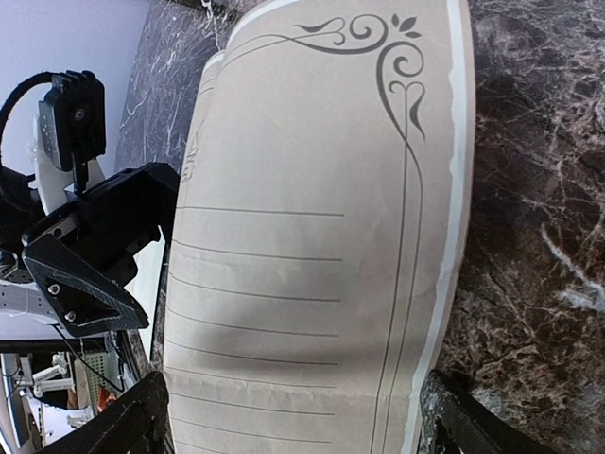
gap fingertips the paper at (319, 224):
5.6 cm
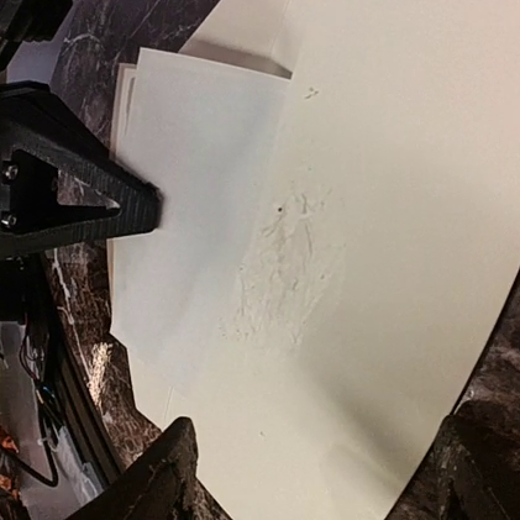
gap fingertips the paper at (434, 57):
10.3 cm
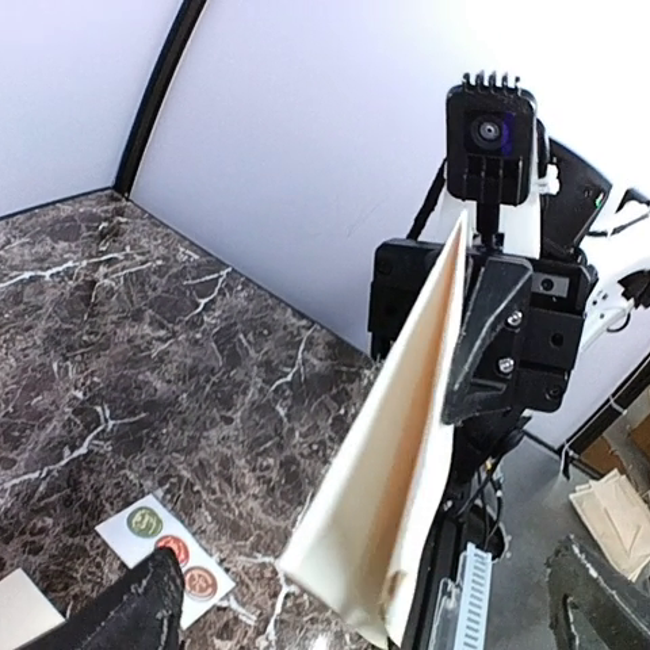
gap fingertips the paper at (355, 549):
2.3 cm
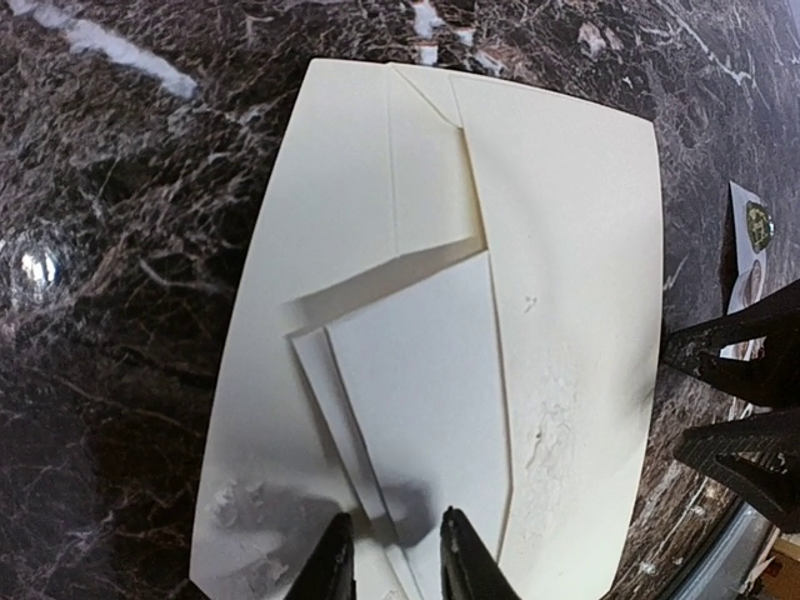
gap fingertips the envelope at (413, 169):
8.3 cm
